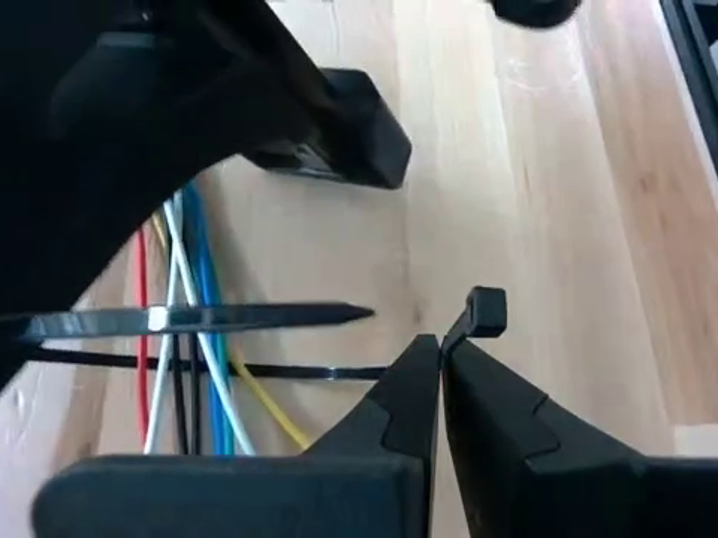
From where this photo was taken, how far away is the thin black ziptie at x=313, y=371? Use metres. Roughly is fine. Depth: 0.15 metres.
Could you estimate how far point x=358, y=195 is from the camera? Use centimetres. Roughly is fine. I'd estimate 18 centimetres.
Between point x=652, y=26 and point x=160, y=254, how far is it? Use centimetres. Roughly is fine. The distance is about 25 centimetres.
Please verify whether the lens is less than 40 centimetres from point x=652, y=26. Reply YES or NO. YES
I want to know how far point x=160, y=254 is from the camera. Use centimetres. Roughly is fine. 16 centimetres.
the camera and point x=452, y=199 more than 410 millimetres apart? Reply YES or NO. NO
